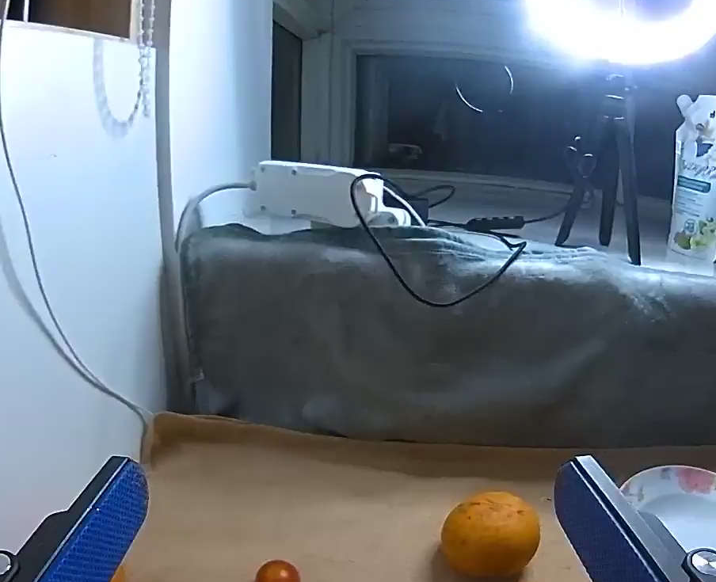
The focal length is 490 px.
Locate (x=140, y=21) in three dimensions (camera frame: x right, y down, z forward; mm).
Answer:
(-190, -242, 354)

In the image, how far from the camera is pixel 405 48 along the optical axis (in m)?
1.04

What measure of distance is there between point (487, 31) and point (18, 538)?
1.20 m

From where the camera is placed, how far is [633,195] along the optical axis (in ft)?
1.52

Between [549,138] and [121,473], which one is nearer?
[121,473]

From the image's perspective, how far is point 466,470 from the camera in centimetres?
42.2

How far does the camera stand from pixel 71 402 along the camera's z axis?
1.027ft

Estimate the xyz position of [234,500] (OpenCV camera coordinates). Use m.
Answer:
(-0.105, 0.178, 0.380)

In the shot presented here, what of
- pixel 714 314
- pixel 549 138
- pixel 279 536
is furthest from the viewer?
pixel 549 138

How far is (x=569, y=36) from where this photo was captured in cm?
44.4

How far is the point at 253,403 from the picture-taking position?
46.5cm

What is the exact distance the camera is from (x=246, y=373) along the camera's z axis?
460mm

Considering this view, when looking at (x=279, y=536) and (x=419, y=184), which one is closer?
(x=279, y=536)

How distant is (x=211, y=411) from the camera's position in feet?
1.47

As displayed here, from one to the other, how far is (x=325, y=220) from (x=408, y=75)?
816 millimetres

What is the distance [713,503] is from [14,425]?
57.0cm

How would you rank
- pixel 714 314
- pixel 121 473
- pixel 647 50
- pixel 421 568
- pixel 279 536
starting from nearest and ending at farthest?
pixel 121 473 → pixel 421 568 → pixel 279 536 → pixel 714 314 → pixel 647 50

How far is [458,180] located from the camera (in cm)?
116.1

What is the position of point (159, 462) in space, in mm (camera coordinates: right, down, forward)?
(-188, 160, 414)

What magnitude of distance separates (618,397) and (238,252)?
0.38 metres

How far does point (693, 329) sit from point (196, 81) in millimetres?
547

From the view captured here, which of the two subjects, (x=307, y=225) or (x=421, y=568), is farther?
(x=307, y=225)

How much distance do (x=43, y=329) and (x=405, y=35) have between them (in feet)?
3.35
